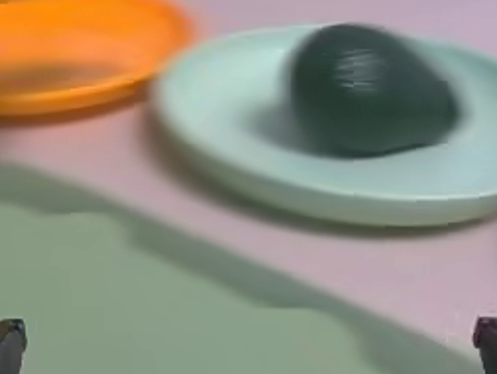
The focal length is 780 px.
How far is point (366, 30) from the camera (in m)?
0.318
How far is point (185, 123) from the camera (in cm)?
34.9
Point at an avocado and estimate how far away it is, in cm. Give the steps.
Pixel: (364, 93)
Edge pixels: (289, 90), (450, 90)
Size in the image = 450 - 289 = 161 px
Actual size ~ 6.9 cm
Depth = focal length * actual size / size in the image = 780 * 6.9 / 161 = 33.4 cm
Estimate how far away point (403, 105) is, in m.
0.315
